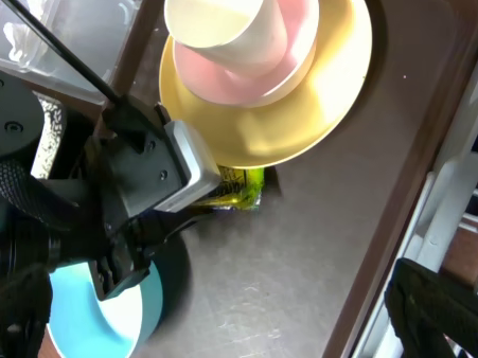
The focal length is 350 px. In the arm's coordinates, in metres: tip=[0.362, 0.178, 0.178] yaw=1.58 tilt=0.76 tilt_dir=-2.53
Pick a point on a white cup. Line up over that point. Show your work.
White cup: at (222, 9)
Spot straight below the gripper: (331, 252)
Gap right in the image ≈ -0.047 m
Gap up in the image ≈ 0.161 m
Image right, in the arm's axes = (cos(yaw), sin(yaw)) = (cos(1.58), sin(1.58)) = (-0.009, 1.000)
Image up, in the arm's axes = (-sin(yaw), cos(yaw)) = (-1.000, -0.009)
Move = gap right · image right + gap up · image up = -0.047 · (-0.009, 1.000) + 0.161 · (-1.000, -0.009) = (-0.161, -0.048) m
Target = tip + move = (0.362, 0.178) + (-0.161, -0.048) = (0.201, 0.130) m
Length of the move = √((-0.161)² + (-0.048)²) = 0.168 m
Lined up already (within 0.02 m)? 0.168 ≥ 0.02, so no
